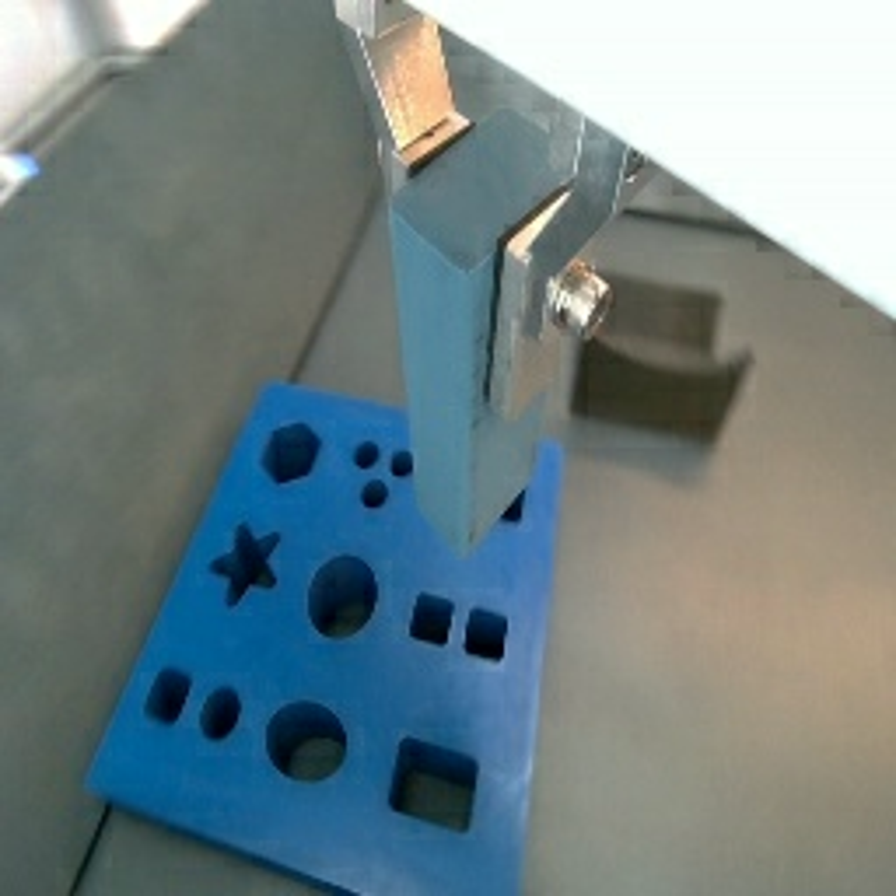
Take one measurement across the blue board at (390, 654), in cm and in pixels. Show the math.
Physical size: about 22.6 cm
Edges: (165, 603), (537, 688)
Size in pixels = sqrt((537 - 165)^2 + (688 - 603)^2) = 382 px
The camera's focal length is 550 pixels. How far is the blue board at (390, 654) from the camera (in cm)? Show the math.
Depth = focal length * physical size / size in pixels = 550 * 22.6 / 382 = 32.5 cm
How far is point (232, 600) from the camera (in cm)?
34.3
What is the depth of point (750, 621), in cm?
37.1
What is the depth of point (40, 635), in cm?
31.4
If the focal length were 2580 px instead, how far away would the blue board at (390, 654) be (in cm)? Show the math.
Depth = focal length * physical size / size in pixels = 2580 * 22.6 / 382 = 152.6 cm
